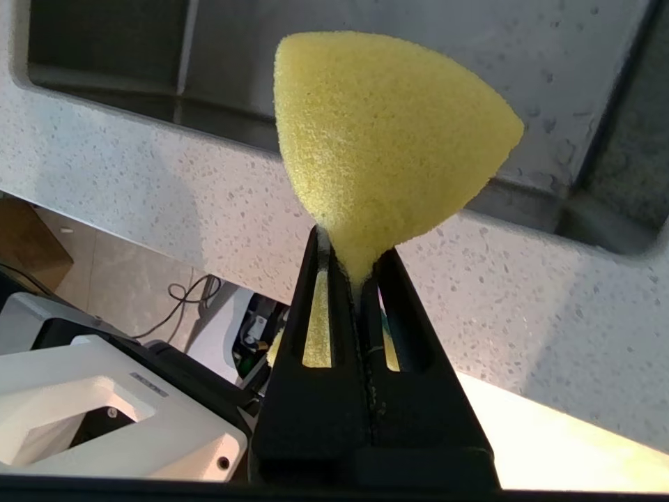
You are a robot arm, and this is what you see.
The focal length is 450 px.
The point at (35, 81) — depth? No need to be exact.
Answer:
401 mm
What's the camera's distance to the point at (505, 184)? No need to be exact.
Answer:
485 mm
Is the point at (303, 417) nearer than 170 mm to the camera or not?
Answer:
yes
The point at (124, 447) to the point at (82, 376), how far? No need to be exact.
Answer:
94 mm
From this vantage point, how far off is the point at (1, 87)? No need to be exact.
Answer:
383 mm
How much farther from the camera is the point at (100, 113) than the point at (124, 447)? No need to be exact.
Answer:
64 mm
